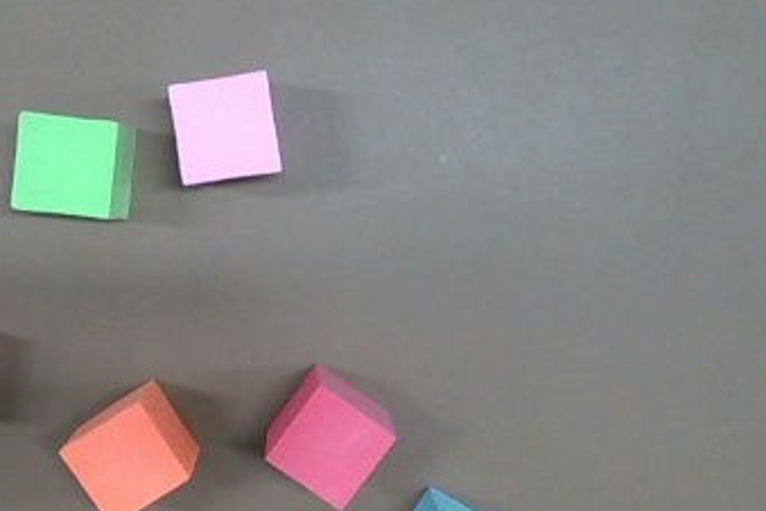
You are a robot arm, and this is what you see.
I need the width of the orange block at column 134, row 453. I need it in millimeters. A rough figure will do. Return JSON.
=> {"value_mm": 72}
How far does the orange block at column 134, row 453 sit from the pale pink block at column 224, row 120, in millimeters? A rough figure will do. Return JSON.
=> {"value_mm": 211}
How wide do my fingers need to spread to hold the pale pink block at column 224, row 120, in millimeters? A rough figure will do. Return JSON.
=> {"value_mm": 58}
